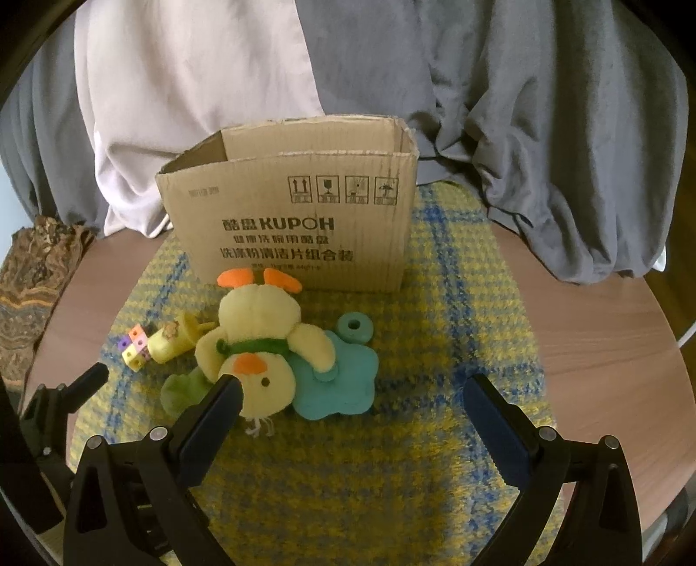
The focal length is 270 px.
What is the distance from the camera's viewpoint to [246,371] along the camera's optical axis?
0.537 feet

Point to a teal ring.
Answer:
(355,327)

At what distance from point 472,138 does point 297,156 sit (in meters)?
0.34

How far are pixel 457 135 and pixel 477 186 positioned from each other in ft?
0.36

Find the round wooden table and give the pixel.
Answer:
[609, 340]

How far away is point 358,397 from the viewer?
7.43 inches

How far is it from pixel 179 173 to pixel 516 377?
349 millimetres

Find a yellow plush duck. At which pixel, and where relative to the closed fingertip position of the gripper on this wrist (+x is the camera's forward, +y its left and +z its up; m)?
(261, 344), offset (0.050, 0.064, 0.005)

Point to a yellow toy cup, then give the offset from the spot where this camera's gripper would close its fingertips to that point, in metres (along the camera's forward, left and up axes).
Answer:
[172, 340], offset (0.081, 0.169, -0.002)

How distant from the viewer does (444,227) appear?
1.170 ft

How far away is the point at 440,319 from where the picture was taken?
257 millimetres

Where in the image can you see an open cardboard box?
[296,227]

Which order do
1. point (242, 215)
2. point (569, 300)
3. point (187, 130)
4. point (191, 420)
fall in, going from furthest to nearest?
point (187, 130)
point (569, 300)
point (242, 215)
point (191, 420)

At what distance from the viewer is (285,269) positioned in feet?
0.84

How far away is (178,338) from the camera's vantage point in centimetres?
21.2

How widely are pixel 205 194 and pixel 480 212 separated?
388mm

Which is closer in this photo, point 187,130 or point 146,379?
point 146,379

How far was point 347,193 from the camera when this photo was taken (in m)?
0.19

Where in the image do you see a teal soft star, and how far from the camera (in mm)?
(339,383), 194 mm

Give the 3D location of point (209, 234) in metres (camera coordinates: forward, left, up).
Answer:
(0.227, 0.136, 0.062)

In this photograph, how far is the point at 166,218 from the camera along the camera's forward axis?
373 millimetres

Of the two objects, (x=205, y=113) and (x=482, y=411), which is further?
(x=205, y=113)

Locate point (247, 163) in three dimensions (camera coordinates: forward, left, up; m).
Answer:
(0.170, 0.077, 0.101)
